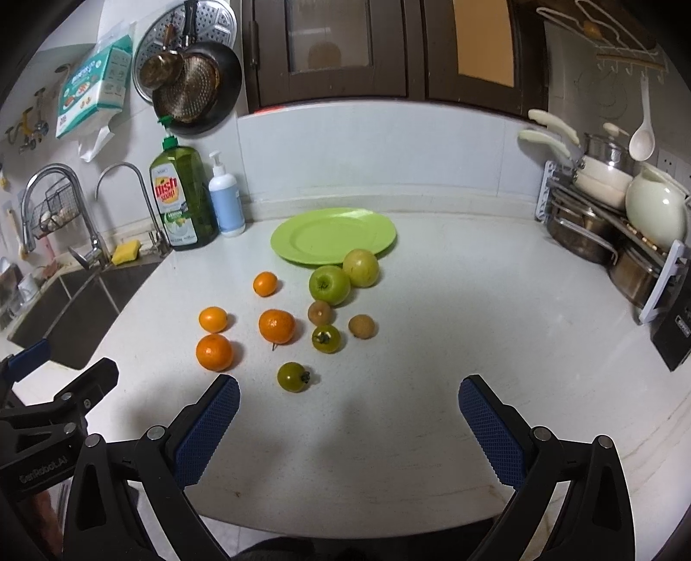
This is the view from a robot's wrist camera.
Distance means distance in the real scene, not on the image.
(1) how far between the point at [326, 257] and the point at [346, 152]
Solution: 26.1 cm
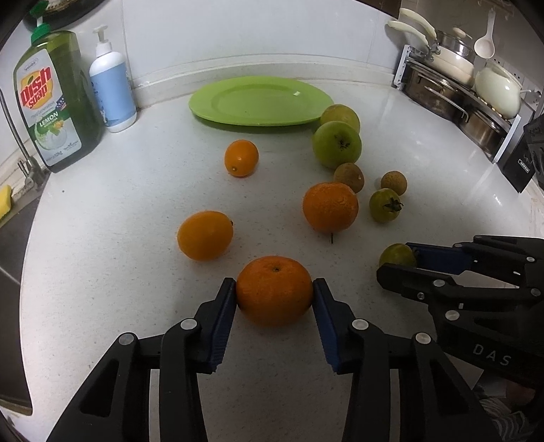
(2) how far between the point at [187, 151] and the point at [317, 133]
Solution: 14.4 cm
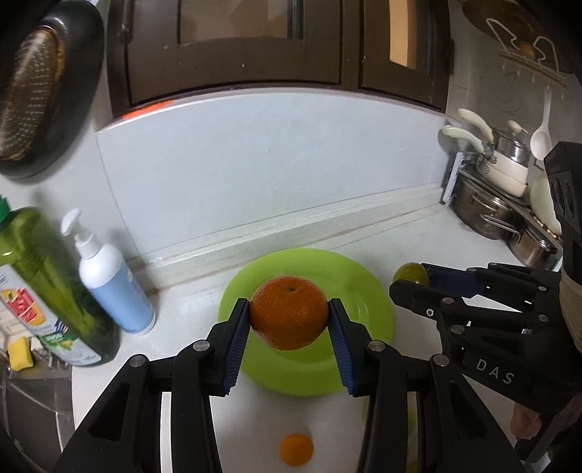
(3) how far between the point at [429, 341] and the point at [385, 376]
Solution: 25.9 cm
